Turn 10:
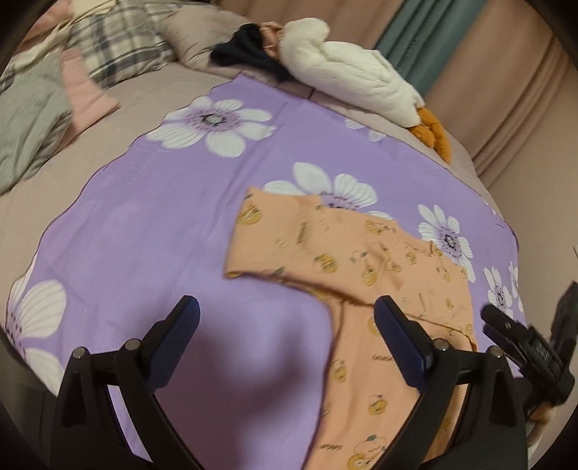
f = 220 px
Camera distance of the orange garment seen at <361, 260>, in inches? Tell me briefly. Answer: 10.7 in or so.
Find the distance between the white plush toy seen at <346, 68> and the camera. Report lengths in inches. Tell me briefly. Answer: 17.3 in, roughly.
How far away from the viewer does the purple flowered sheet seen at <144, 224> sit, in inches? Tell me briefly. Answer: 8.1 in, roughly.
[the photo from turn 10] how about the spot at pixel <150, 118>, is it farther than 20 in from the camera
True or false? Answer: False
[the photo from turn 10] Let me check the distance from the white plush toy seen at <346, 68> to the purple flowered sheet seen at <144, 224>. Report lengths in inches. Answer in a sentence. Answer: My estimate is 22.4 in.
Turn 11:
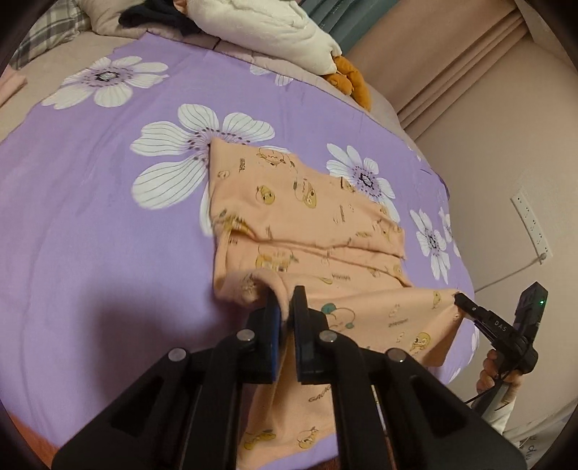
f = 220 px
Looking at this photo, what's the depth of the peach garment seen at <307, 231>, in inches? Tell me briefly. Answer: Looks like 10.7 in.
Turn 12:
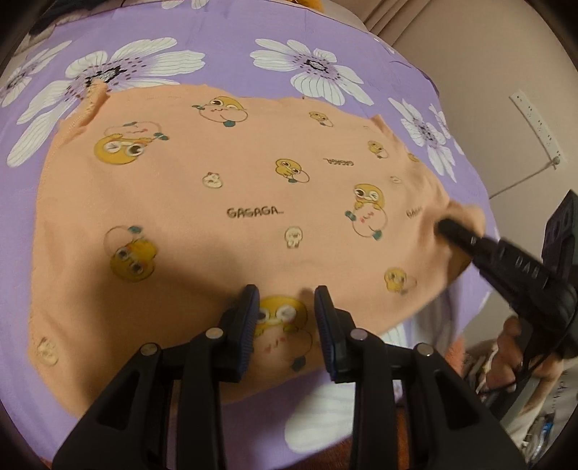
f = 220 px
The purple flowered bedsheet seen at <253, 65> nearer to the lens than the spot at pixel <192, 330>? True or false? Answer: False
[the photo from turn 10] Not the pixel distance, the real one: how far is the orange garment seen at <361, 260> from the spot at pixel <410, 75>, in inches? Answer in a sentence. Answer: It's about 51.5 in.
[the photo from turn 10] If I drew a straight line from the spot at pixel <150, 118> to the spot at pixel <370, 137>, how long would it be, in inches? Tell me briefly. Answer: Roughly 21.7 in.
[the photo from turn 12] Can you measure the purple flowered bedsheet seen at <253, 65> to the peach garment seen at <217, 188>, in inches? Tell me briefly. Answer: Straight line: 9.0 in.
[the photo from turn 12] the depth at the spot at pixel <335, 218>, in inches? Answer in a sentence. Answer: I'd estimate 6.0 in.
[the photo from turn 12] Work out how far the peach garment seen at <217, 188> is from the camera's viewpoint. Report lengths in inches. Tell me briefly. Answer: Maybe 4.8 in.
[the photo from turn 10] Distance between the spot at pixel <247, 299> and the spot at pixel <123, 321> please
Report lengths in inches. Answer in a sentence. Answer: I'd say 4.9 in.
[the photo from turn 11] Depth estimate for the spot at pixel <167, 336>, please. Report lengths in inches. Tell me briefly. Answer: Looks like 5.3 in.
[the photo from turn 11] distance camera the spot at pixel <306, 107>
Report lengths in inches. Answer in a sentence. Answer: The camera is 20.3 in from the spot at pixel <306, 107>.
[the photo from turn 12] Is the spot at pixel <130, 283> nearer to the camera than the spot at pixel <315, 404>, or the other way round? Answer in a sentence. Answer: It looks like the spot at pixel <130, 283> is nearer.
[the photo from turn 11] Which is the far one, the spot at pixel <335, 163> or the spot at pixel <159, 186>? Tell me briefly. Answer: Probably the spot at pixel <335, 163>.
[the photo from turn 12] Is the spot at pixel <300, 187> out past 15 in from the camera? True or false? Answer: False
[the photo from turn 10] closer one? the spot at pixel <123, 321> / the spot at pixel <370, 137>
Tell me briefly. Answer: Should be the spot at pixel <123, 321>.
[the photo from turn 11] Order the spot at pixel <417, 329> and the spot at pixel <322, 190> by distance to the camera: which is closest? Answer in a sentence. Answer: The spot at pixel <417, 329> is nearer the lens.
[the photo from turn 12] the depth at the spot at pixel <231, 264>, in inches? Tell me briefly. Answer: 4.3 in or so.
